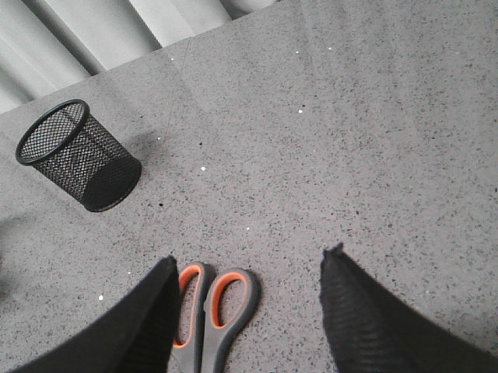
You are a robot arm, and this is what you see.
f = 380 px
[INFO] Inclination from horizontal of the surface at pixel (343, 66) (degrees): 0
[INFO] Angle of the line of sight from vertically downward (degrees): 45
